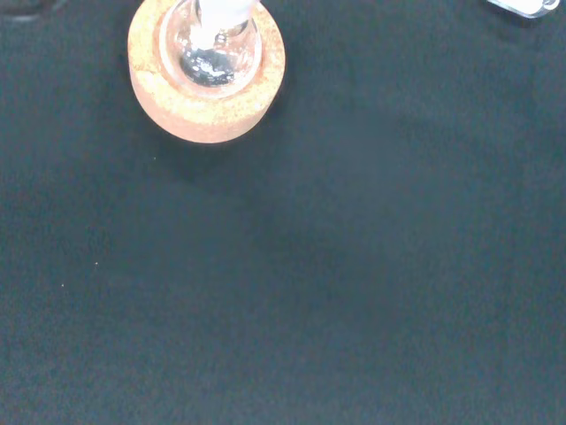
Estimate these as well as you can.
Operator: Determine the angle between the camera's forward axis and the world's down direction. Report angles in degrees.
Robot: 17
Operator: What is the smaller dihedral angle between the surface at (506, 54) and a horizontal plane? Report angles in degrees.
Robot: 0
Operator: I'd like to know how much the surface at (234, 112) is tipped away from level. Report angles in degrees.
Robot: 4
